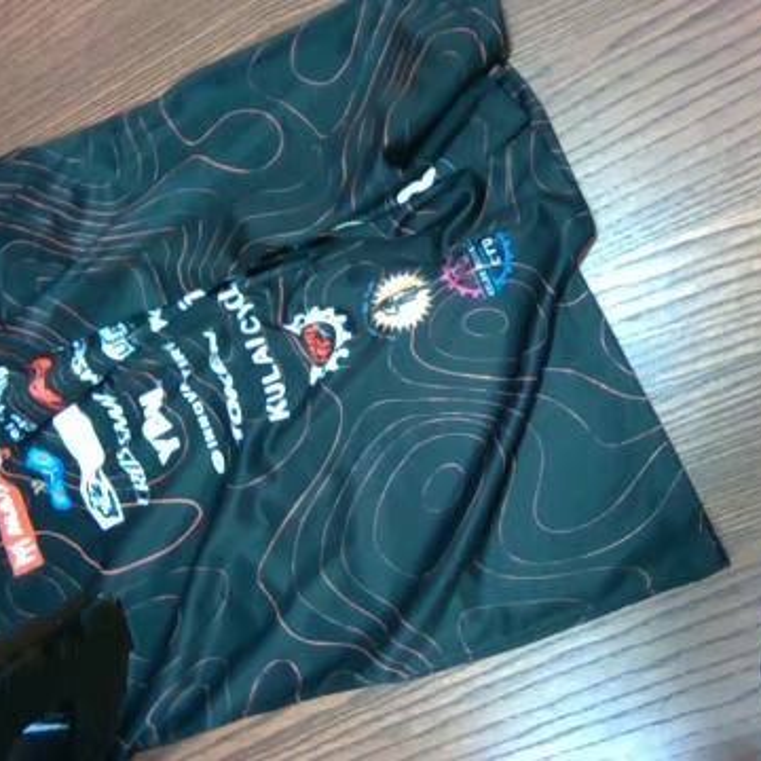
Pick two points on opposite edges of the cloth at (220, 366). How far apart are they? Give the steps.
True span: about 39.1 cm
Endpoints: (170, 91), (283, 704)
Apparent span = sqrt((283 - 170)^2 + (704 - 91)^2) = 623 px
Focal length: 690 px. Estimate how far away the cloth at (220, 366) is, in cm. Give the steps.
Depth = focal length * true span / apparent span = 690 * 39.1 / 623 = 43.3 cm
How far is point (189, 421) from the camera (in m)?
0.428
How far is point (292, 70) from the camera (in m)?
0.422
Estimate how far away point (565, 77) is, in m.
0.382
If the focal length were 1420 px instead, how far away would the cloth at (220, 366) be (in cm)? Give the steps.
Depth = focal length * true span / apparent span = 1420 * 39.1 / 623 = 89.1 cm
